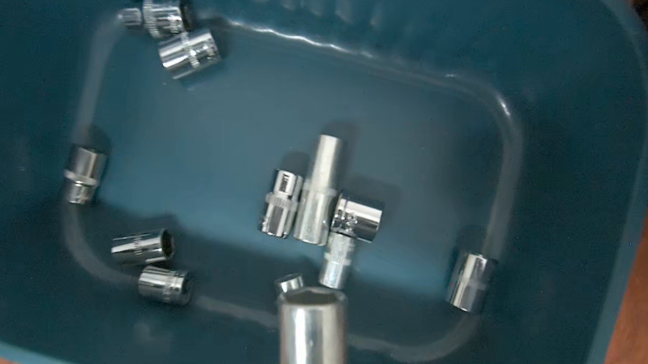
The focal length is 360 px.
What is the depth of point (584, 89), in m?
0.14
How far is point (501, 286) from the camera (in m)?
0.17
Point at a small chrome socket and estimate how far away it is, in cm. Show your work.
Location: (148, 247)
Edge pixels: (111, 252), (173, 244)
Size in pixels = sqrt((173 - 111)^2 + (252 - 244)^2) = 63 px
Real size ≈ 3.0 cm
Distance from the camera = focal length * real size / size in pixels = 360 * 3.0 / 63 = 17.1 cm
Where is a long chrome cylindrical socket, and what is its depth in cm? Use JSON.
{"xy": [313, 310], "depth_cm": 8.1}
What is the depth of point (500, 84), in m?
0.17
